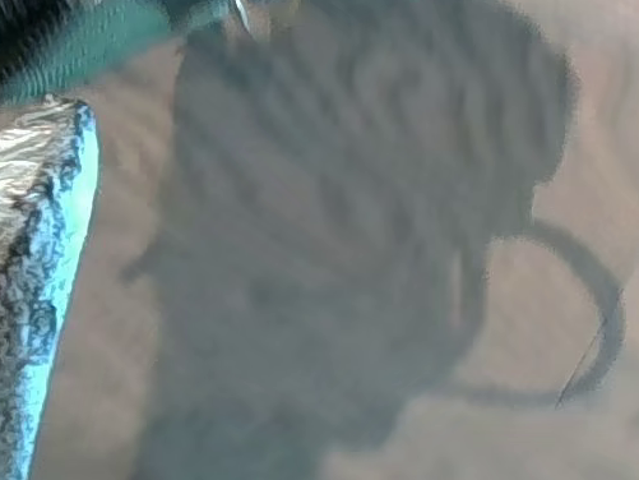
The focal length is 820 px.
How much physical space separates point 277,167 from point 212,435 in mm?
132

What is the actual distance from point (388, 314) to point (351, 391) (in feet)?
0.132

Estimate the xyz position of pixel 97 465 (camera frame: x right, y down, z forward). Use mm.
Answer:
(-101, 102, 384)

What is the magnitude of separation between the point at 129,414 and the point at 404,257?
0.489ft

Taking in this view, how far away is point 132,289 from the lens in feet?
1.084

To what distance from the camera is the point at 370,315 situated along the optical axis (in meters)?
0.311

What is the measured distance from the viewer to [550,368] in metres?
0.303

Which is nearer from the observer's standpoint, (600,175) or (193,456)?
(600,175)

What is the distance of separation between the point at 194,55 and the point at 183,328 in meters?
0.114

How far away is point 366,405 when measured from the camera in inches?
13.04

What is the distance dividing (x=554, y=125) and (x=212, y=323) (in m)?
0.152

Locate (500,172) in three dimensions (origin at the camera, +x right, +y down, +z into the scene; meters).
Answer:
(0.060, -0.022, 0.272)

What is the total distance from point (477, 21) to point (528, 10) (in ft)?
0.051

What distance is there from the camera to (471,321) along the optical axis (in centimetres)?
30.1

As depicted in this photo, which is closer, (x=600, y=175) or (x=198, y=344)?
(x=600, y=175)

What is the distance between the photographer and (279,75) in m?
0.273

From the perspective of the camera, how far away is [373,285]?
11.95 inches

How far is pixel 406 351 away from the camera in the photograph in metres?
0.315

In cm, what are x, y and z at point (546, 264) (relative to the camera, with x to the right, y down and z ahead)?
(7.8, 0.8, 28.4)

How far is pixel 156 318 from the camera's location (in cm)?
33.5
